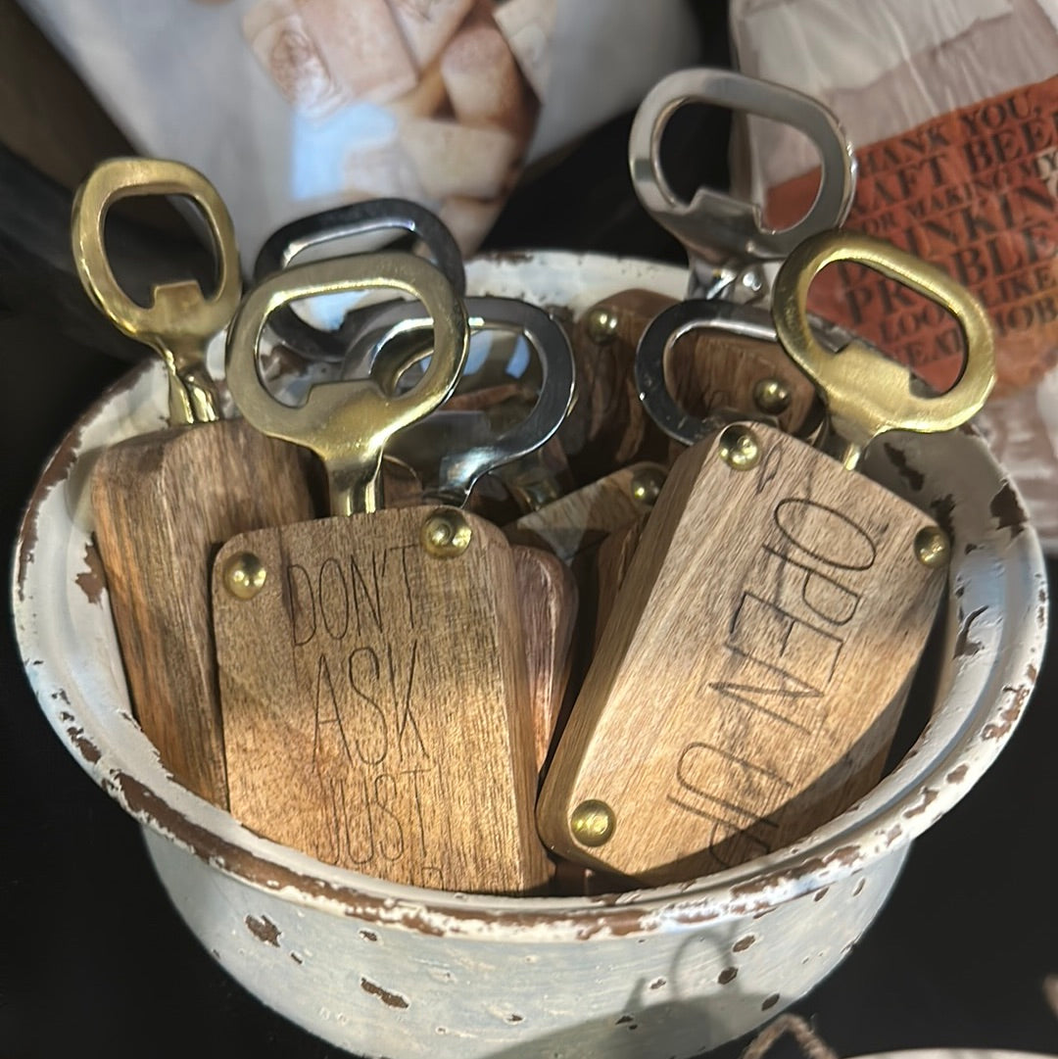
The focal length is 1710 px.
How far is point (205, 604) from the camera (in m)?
0.344
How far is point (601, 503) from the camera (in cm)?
37.6
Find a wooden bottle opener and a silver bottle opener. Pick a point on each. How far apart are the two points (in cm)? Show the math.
Wooden bottle opener: at (765, 615), depth ≈ 33.5 cm
Silver bottle opener: at (721, 215), depth ≈ 38.7 cm
Gap in the image plane ≈ 8.8 cm
Depth gap = 38.7 - 33.5 = 5.2 cm
Straight-line distance = √(gap in the image plane² + depth gap²) = √(8.8² + 5.2²) = 10.2 cm
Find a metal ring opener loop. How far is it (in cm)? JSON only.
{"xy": [169, 302], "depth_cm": 35.4}
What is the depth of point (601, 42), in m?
0.468
